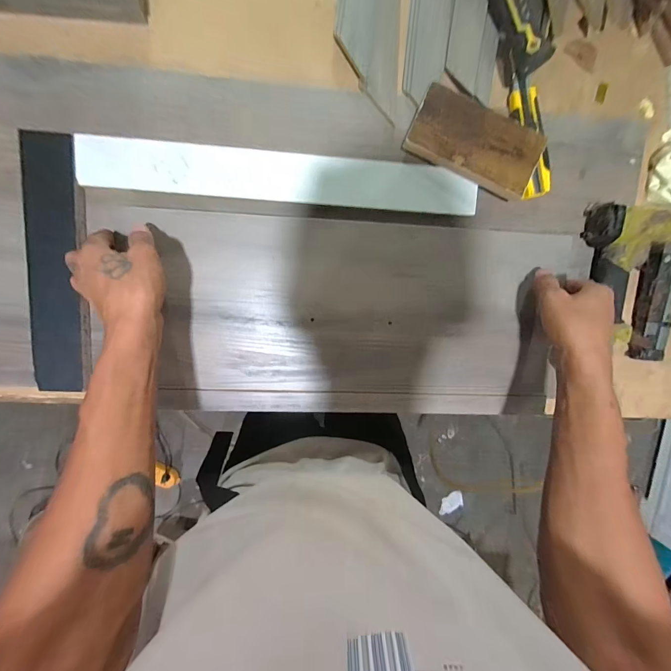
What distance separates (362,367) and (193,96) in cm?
37.0

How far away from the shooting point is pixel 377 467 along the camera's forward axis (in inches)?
18.11

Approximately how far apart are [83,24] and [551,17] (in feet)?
1.75

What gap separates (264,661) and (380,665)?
6.4cm

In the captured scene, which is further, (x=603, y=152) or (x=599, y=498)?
(x=603, y=152)

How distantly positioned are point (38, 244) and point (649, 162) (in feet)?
2.46

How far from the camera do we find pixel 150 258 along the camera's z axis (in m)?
0.29

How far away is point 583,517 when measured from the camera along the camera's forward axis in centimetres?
27.6

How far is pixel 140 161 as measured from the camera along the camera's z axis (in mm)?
364

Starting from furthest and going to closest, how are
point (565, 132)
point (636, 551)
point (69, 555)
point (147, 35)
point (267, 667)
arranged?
point (565, 132), point (147, 35), point (636, 551), point (69, 555), point (267, 667)

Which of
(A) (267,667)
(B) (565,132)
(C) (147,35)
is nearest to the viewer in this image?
(A) (267,667)

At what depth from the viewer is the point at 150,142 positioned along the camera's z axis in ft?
1.20

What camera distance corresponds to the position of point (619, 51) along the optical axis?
1.350 feet

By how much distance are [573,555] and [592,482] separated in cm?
6.4

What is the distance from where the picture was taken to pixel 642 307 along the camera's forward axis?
44.2 centimetres

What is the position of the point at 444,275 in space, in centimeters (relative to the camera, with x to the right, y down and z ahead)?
(13.2, -7.1, 39.3)

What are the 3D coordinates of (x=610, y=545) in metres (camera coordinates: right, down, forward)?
(0.227, 0.173, 0.265)

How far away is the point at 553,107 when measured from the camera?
416 millimetres

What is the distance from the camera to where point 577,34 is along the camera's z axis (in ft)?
1.33

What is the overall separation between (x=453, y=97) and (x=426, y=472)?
1352 millimetres

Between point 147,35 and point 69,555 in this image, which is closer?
point 69,555

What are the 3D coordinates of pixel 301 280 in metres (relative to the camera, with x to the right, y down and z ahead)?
(-0.039, -0.063, 0.379)
